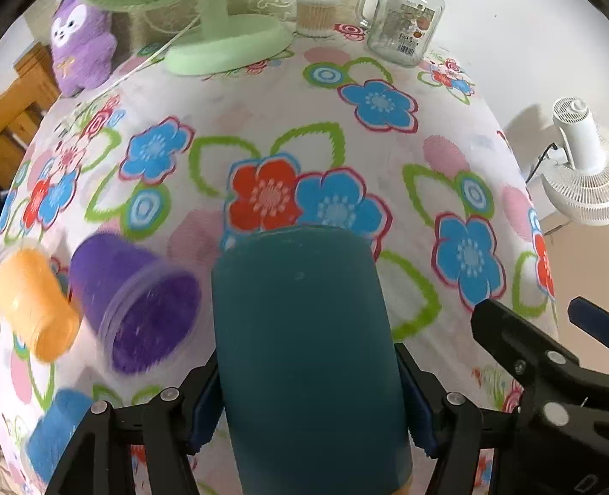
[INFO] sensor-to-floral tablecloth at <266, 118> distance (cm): 21
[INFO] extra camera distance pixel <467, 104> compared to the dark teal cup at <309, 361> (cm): 18
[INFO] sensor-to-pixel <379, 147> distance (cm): 21
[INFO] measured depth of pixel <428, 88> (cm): 25
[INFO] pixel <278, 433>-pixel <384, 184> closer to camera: pixel <278, 433>
